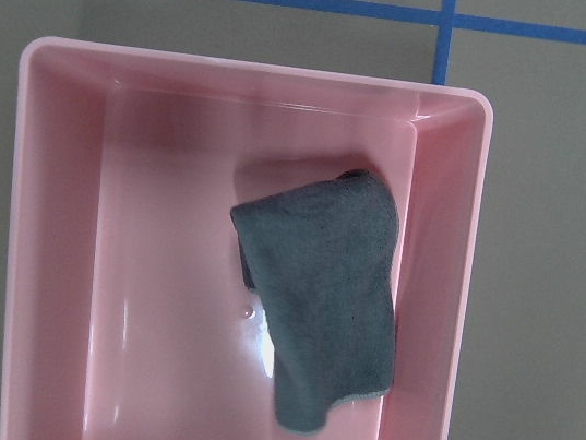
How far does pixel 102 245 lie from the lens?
368 mm

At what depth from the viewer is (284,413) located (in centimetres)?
36.3

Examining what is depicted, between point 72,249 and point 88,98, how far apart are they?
0.098m

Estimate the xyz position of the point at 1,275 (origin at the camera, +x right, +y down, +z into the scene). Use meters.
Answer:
(-0.210, 0.040, 0.372)

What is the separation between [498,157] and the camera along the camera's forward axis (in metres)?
0.376

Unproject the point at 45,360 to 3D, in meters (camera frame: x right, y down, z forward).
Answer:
(-0.148, 0.084, 0.310)

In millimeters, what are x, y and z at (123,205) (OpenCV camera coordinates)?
(-121, -10, 365)

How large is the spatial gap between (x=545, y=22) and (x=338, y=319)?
0.266 m

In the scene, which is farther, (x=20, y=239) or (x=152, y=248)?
(x=152, y=248)

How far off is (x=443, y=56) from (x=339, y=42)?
7.7 cm

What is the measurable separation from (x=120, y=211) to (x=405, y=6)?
0.830 feet

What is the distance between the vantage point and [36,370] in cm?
30.0

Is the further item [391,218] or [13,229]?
[391,218]

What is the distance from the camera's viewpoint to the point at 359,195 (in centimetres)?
34.3

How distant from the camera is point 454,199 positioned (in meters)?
0.303

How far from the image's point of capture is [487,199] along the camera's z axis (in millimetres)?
380

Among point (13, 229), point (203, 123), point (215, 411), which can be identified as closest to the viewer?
point (13, 229)

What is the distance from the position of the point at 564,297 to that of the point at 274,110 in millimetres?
268

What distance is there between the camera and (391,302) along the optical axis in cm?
37.1

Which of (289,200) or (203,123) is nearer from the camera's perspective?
(289,200)

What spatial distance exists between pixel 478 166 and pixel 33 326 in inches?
10.39

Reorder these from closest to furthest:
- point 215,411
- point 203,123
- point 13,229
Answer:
1. point 13,229
2. point 203,123
3. point 215,411

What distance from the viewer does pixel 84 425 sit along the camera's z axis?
15.10 inches
